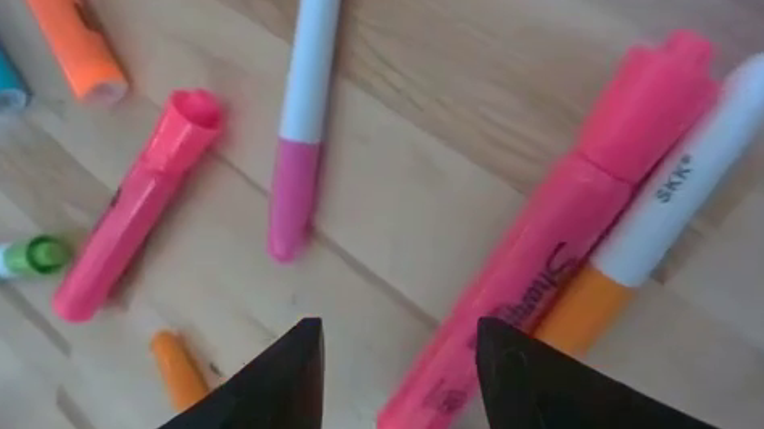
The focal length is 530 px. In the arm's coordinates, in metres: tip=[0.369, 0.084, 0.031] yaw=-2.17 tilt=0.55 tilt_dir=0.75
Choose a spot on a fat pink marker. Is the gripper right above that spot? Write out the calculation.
Fat pink marker: at (542, 258)
Going straight down, the gripper lands at: (466, 281)
Offset right in the image ≈ 0.022 m
Offset up in the image ≈ 0.012 m
Image right, in the arm's axes = (cos(yaw), sin(yaw)) = (cos(-2.17), sin(-2.17)) = (-0.564, -0.826)
Image up, in the arm's axes = (-sin(yaw), cos(yaw)) = (0.826, -0.564)
Move = offset right × image right + offset up × image up = 0.022 × (-0.564, -0.826) + 0.012 × (0.826, -0.564) = (-0.002, -0.025) m
Target = tip + move = (0.369, 0.084) + (-0.002, -0.025) = (0.367, 0.059) m
Length of the move = √((-0.002)² + (-0.025)²) = 0.025 m
Lined up (within 0.02 m)? 0.025 ≥ 0.02, so no
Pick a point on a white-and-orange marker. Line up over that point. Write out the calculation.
White-and-orange marker: at (671, 194)
Going straight down, the gripper lands at: (466, 281)
Offset right in the image ≈ 0.045 m
Offset up in the image ≈ 0.028 m
Image right, in the arm's axes = (cos(yaw), sin(yaw)) = (cos(-2.17), sin(-2.17)) = (-0.564, -0.826)
Image up, in the arm's axes = (-sin(yaw), cos(yaw)) = (0.826, -0.564)
Move = offset right × image right + offset up × image up = 0.045 × (-0.564, -0.826) + 0.028 × (0.826, -0.564) = (-0.002, -0.053) m
Target = tip + move = (0.369, 0.084) + (-0.002, -0.053) = (0.367, 0.031) m
Length of the move = √((-0.002)² + (-0.053)²) = 0.053 m
Lined up before moving (within 0.02 m)? 0.053 ≥ 0.02, so no
